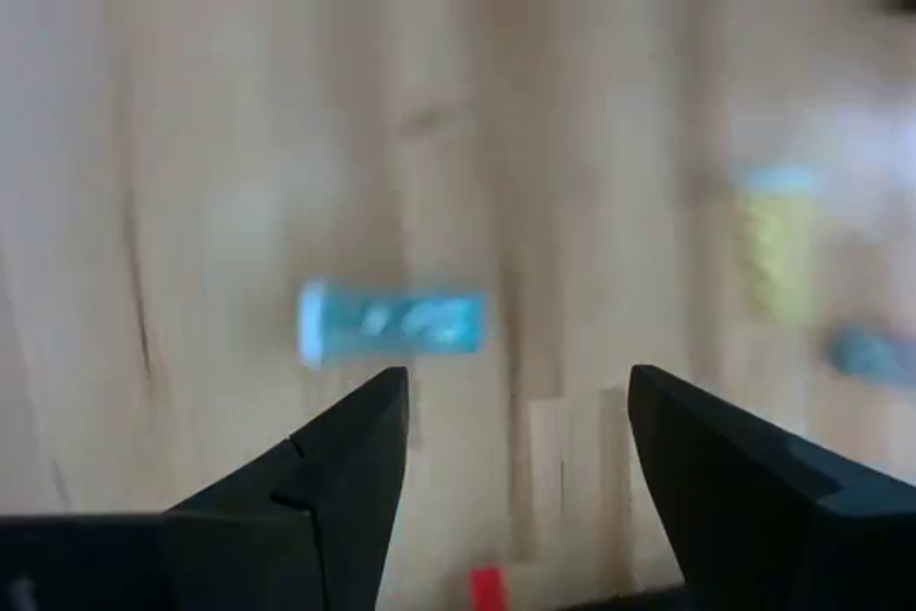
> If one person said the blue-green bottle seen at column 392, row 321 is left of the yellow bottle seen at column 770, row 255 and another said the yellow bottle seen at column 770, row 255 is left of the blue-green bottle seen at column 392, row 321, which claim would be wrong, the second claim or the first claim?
The second claim
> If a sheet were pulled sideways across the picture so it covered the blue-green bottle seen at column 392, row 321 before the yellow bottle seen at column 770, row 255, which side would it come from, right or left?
Left
